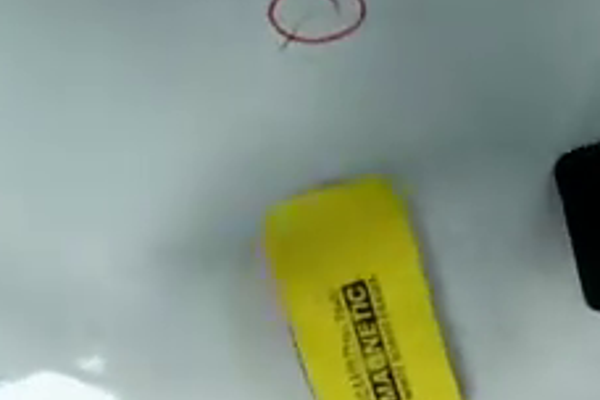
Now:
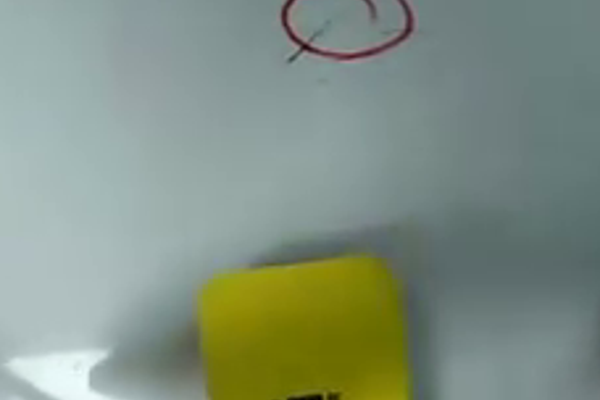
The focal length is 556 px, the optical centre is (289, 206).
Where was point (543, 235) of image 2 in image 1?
[489, 145]
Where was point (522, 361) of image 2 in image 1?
[494, 239]
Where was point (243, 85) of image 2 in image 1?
[250, 71]
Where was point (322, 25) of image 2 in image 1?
[300, 19]
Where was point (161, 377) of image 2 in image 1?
[232, 303]
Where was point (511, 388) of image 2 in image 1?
[490, 260]
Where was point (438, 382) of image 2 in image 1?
[436, 264]
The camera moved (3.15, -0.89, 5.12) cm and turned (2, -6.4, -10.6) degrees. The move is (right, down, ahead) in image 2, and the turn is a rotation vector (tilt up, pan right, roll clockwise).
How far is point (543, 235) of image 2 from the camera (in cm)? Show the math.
In image 1: (489, 145)
Lens distortion: too large to triangulate
Depth ≈ 15.6 cm
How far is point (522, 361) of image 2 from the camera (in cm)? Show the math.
In image 1: (494, 239)
Lens distortion: too large to triangulate
Depth ≈ 15.2 cm
